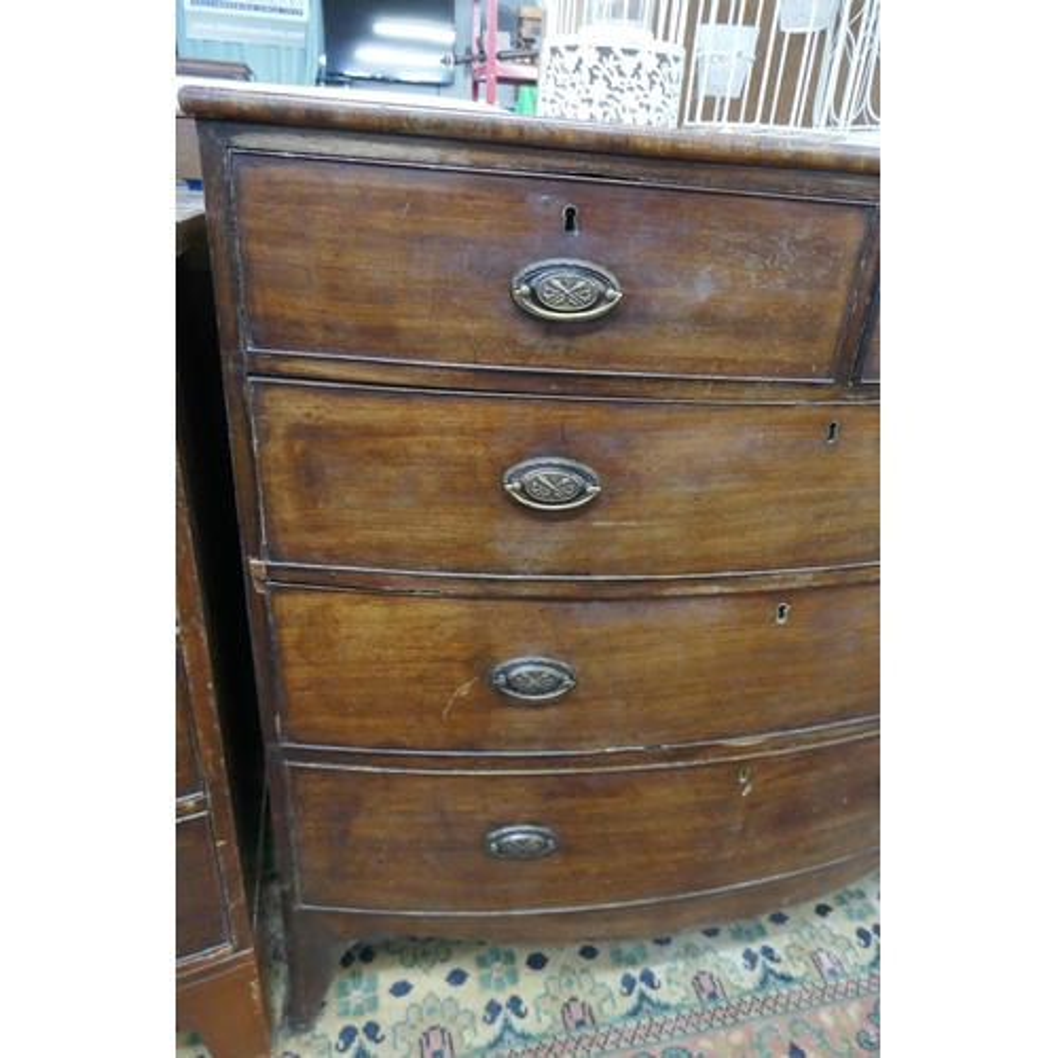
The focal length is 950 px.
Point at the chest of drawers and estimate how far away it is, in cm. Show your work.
Location: (549, 515)
Opposite edges: (491, 115), (606, 934)
Size in pixels = √((606 - 491)² + (934 - 115)²) = 827 px
Physical size ≈ 75.9 cm
Depth = focal length × physical size / size in pixels = 950 × 75.9 / 827 = 87.2 cm
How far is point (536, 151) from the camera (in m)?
0.75
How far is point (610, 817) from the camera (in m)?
1.03
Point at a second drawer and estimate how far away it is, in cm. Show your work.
Location: (544, 483)
Opposite edges: (261, 475), (874, 491)
Size in pixels = √((874 - 261)² + (491 - 475)²) = 613 px
Physical size ≈ 55.5 cm
Depth = focal length × physical size / size in pixels = 950 × 55.5 / 613 = 86.0 cm
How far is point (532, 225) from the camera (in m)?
0.77
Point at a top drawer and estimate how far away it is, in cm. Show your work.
Location: (513, 223)
Opposite edges: (240, 248), (849, 293)
Size in pixels = √((849 - 240)² + (293 - 248)²) = 611 px
Physical size ≈ 50.3 cm
Depth = focal length × physical size / size in pixels = 950 × 50.3 / 611 = 78.2 cm
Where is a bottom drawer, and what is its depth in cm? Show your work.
Location: (576, 828)
Opposite edges: (297, 849), (877, 807)
Size in pixels = √((877 - 297)² + (849 - 807)²) = 582 px
Physical size ≈ 63.2 cm
Depth = focal length × physical size / size in pixels = 950 × 63.2 / 582 = 103.2 cm
